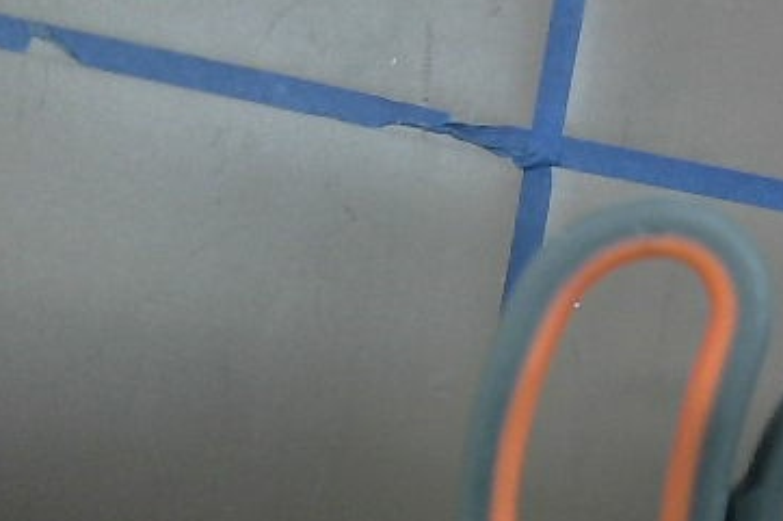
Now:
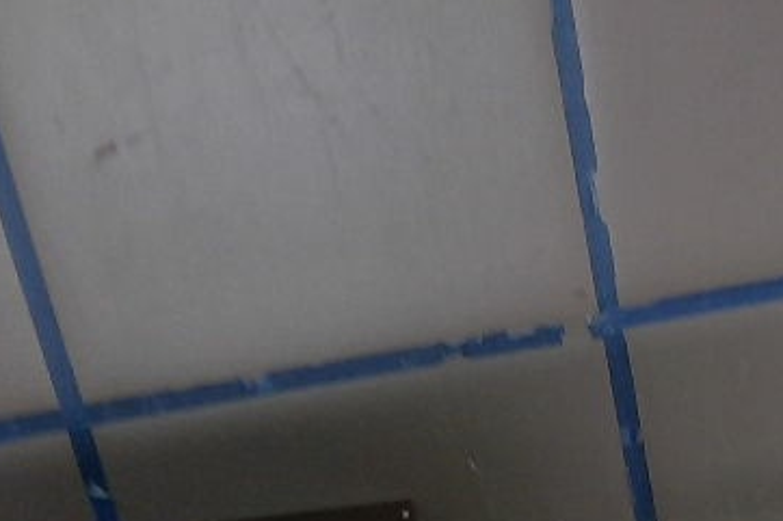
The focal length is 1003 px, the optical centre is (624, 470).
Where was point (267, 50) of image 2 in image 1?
[126, 398]
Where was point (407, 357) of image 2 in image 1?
out of view
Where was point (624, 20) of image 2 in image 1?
[557, 507]
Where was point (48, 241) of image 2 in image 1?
out of view
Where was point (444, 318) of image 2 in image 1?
out of view
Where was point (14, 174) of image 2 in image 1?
out of view
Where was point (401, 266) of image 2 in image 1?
out of view
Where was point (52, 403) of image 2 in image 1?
out of view
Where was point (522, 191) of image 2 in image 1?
out of view
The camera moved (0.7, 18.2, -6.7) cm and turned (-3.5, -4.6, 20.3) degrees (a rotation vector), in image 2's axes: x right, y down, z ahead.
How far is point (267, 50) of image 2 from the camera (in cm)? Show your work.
In image 1: (126, 398)
Lens distortion: small
Without the rotation = (126, 398) rotated by (3.5, 4.6, -20.3) degrees = (216, 499)
Shift in y = 499 - 50 = 449 px
Pixels from centre = 499 - 470 = 29 px
Depth = (focal length * move down - pixels from centre * move ahead) / shift = (1003 * 18.2 - 29 * (-6.7)) / 449 = (18254.6 - (-194.3)) / 449 = 18448.9 / 449 = 41.1 cm
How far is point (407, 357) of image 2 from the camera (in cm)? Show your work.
In image 1: out of view, so can't triangulate
Estimated depth ~ 44.5 cm
